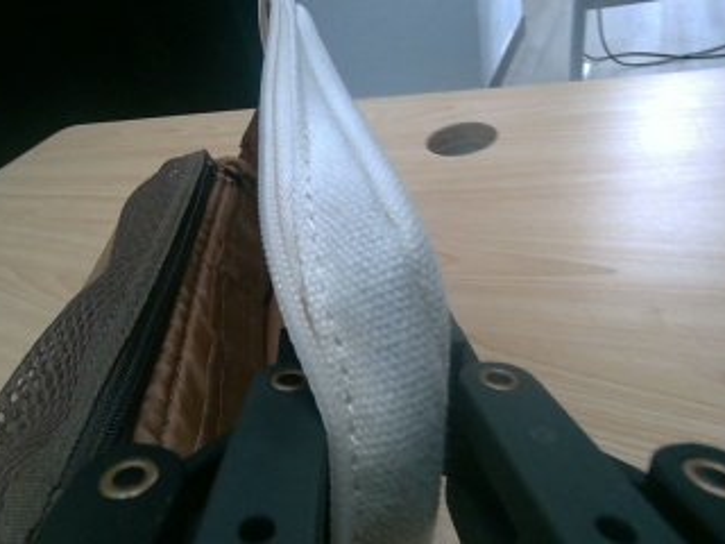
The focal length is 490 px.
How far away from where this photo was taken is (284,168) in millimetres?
77

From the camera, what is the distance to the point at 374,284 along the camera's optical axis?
72mm

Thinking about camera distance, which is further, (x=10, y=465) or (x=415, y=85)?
(x=415, y=85)

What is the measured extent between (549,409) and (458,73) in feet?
6.049

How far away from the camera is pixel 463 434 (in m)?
0.074

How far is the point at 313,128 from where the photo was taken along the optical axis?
0.270ft

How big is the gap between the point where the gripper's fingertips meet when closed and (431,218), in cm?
19.2

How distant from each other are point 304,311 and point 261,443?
19 millimetres

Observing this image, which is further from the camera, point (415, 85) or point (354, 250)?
point (415, 85)

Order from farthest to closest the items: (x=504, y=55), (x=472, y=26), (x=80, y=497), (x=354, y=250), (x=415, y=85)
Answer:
(x=504, y=55), (x=415, y=85), (x=472, y=26), (x=354, y=250), (x=80, y=497)

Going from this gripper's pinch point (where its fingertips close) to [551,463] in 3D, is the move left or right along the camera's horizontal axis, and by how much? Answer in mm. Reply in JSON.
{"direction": "right", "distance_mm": 22}

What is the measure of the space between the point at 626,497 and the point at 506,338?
168mm

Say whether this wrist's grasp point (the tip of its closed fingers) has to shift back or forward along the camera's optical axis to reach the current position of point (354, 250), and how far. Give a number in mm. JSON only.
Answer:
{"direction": "back", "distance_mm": 40}

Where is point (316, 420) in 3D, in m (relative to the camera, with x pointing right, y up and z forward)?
(-0.006, -0.020, 0.066)

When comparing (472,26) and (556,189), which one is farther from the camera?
(472,26)

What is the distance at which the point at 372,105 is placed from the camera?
0.446m

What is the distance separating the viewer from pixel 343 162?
0.262 ft

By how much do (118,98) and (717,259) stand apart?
1.207 meters

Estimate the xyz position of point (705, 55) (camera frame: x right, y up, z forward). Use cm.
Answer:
(108.0, 68.5, 163.8)

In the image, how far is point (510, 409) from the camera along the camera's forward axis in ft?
0.225

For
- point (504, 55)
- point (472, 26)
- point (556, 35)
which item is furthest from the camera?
point (556, 35)

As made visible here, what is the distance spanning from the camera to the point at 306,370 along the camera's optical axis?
69 millimetres

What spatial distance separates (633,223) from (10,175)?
620 millimetres

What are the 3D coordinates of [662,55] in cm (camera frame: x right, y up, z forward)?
(98.6, 71.5, 169.6)

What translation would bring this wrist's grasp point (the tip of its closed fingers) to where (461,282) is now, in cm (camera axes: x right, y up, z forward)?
(4.9, 0.1, 13.7)

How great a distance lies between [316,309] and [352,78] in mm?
1916

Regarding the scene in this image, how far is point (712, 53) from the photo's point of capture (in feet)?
5.369
